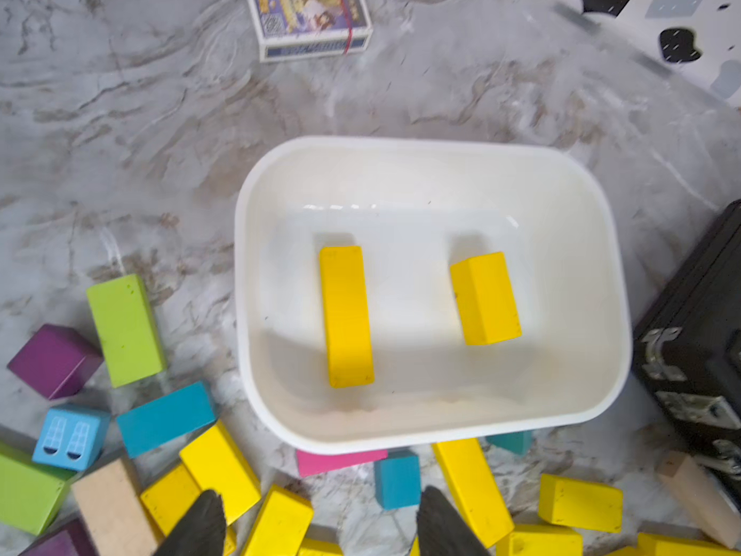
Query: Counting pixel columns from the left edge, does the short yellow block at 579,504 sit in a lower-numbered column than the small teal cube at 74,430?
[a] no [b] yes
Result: [a]
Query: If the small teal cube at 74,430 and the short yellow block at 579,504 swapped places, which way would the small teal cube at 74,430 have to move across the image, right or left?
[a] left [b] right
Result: [b]
